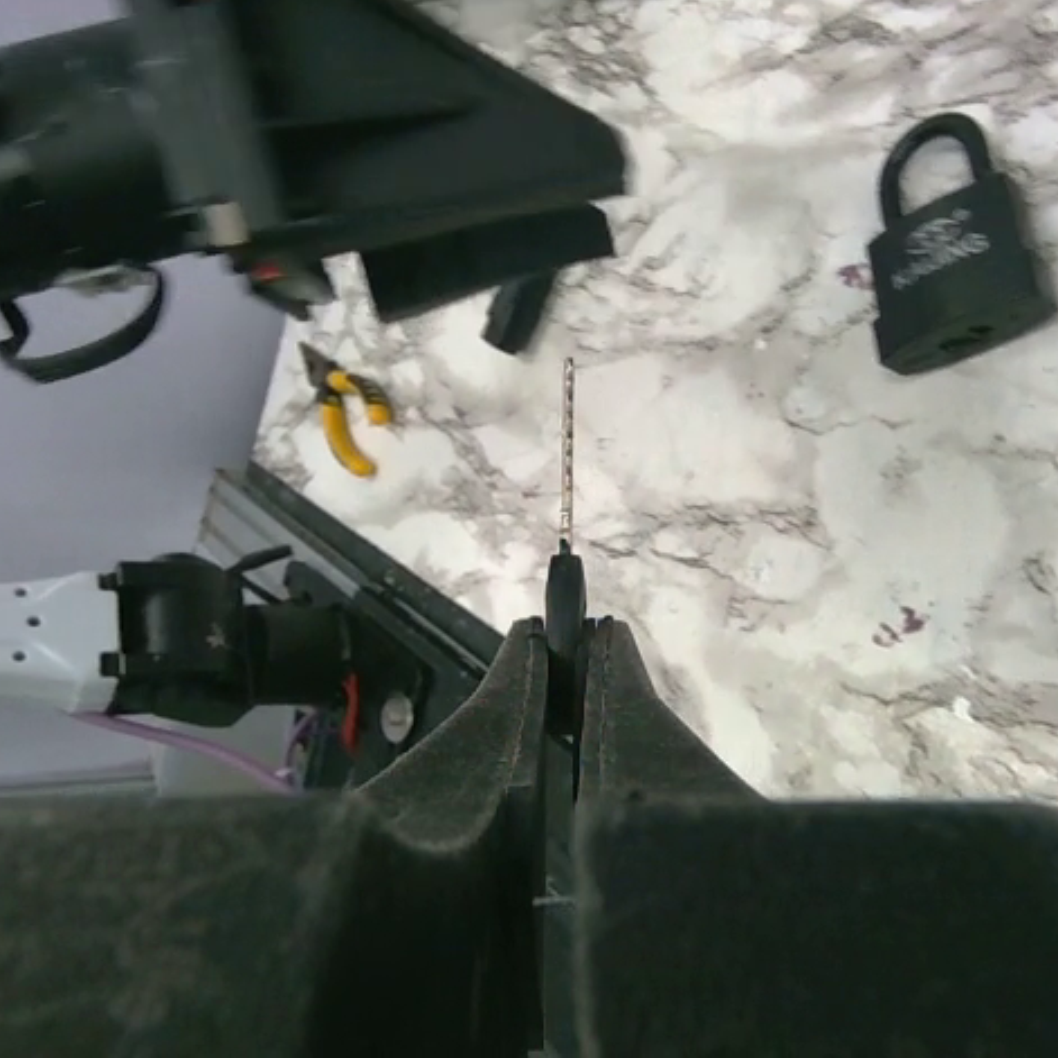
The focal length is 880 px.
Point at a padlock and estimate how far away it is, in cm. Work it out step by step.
Location: (962, 284)
Edge pixels: (869, 264), (1022, 212)
Size in the image = √((1022 - 869)² + (264 - 212)²) = 162 px
True size ≈ 5.2 cm
Depth = focal length · true size / size in the image = 880 · 5.2 / 162 = 28.2 cm
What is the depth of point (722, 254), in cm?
39.2
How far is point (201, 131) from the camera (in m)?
0.182
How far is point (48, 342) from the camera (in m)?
0.665
